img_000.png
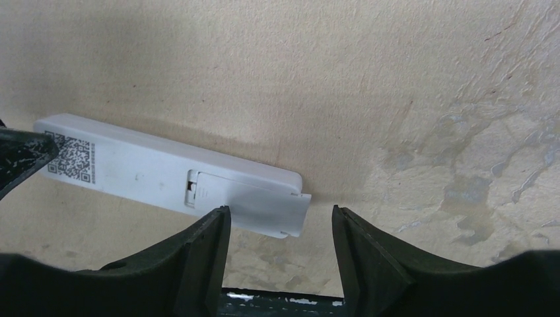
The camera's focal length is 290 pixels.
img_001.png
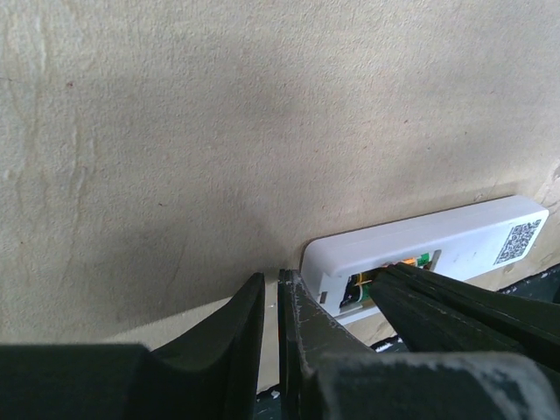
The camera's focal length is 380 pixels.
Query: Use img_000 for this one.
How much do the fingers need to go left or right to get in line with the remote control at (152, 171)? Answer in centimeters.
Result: left: 7.0 cm
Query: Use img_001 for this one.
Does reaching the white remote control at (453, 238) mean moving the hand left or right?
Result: right
